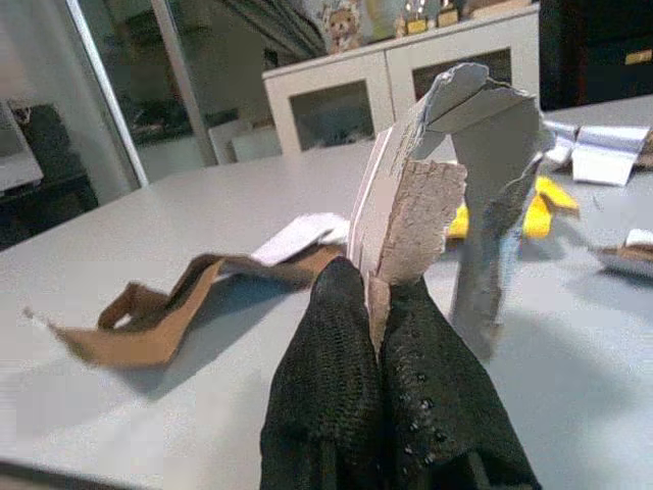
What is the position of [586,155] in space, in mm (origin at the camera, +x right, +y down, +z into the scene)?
(233, -85, 372)

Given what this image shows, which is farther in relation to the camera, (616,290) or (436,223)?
(616,290)

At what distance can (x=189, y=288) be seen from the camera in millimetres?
280

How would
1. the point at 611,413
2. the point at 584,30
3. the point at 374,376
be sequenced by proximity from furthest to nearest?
the point at 584,30 → the point at 611,413 → the point at 374,376

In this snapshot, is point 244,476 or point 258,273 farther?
point 258,273

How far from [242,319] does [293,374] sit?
0.22 meters

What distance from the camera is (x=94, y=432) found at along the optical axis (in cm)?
20.7

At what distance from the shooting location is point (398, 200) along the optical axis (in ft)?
0.24

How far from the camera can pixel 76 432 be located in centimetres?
21.0

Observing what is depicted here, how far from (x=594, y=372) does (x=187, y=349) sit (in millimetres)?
215

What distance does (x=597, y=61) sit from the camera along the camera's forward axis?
95.9 cm

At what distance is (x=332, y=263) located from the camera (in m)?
0.09

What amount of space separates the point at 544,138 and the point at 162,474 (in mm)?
186

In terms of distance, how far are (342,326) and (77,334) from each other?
218mm

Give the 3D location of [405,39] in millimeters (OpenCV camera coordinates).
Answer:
(190, -522, 1020)

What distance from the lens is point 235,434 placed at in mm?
186

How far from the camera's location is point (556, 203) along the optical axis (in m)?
0.25

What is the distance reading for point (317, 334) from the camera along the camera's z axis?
67mm

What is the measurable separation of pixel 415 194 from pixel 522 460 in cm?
4.4

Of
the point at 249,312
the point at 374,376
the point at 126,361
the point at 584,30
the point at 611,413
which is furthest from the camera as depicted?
the point at 584,30

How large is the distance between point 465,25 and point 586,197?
2.643 feet

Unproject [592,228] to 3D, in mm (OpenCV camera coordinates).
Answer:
(183, -15, 286)
